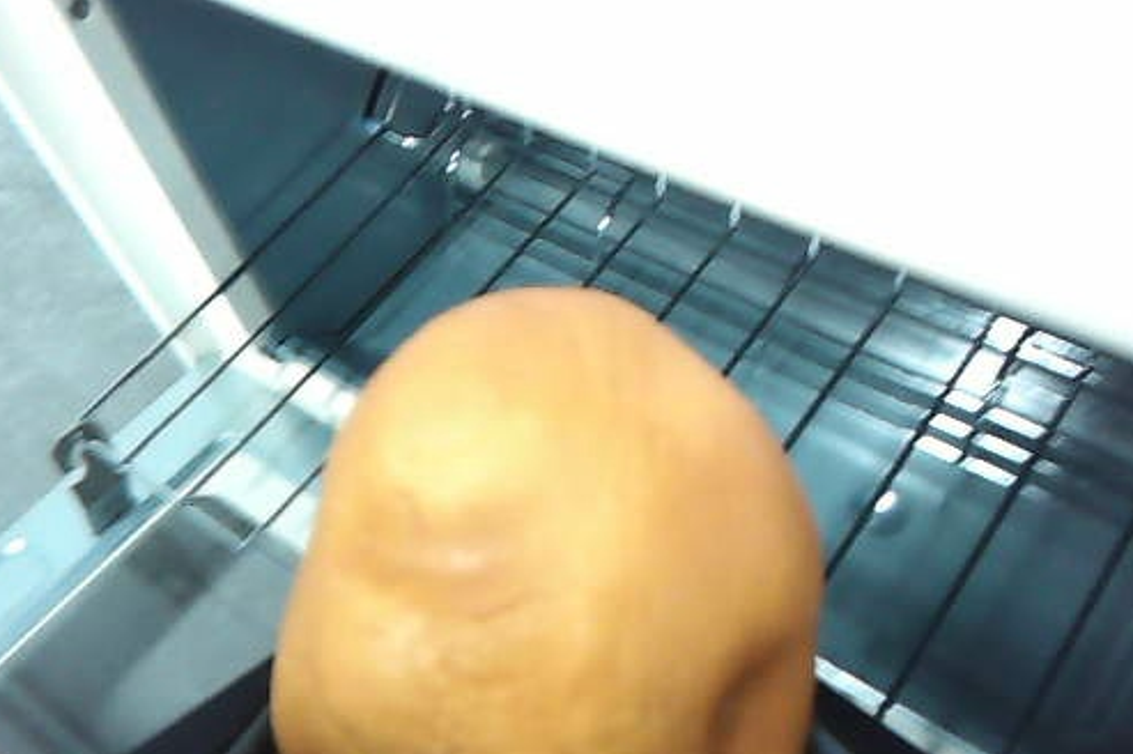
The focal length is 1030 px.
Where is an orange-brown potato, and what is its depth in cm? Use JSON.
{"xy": [541, 672], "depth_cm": 8.1}
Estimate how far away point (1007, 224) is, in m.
0.10
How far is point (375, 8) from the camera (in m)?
0.14
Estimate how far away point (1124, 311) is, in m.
0.10
